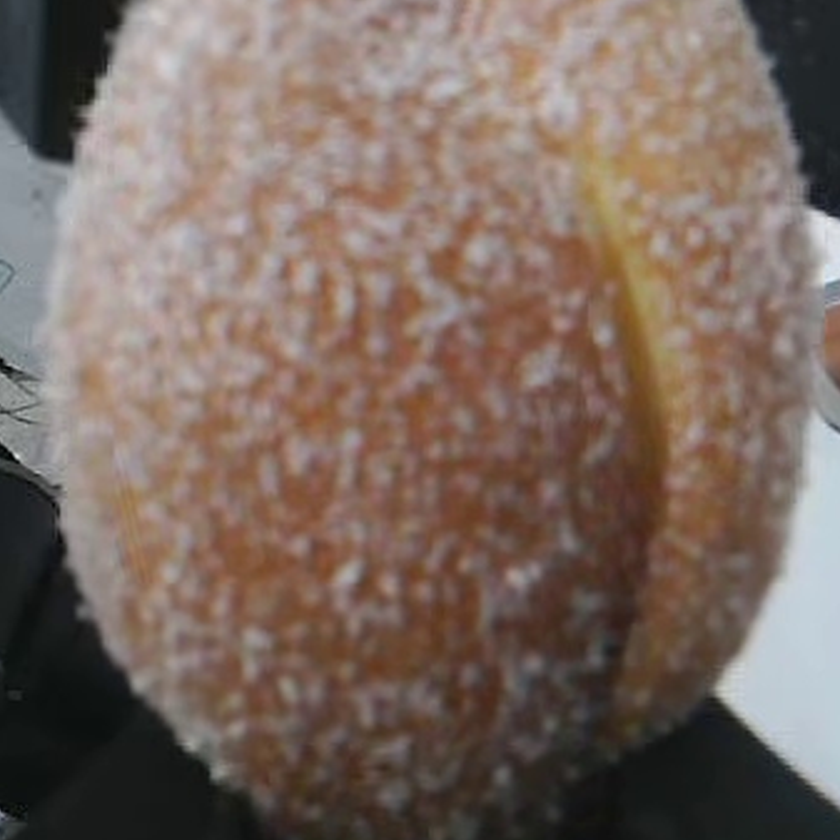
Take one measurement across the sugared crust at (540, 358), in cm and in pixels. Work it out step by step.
Physical size ~ 4.8 cm
Edges: (48, 358), (813, 358)
Apparent size = 813 - 48 = 765 px
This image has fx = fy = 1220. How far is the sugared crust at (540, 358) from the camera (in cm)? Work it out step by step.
Distance from the camera = focal length * physical size / apparent size = 1220 * 4.8 / 765 = 7.7 cm
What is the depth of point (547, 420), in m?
0.07
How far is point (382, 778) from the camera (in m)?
0.07
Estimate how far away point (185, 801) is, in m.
0.08
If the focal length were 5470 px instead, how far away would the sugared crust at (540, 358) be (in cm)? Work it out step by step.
Distance from the camera = focal length * physical size / apparent size = 5470 * 4.8 / 765 = 34.3 cm
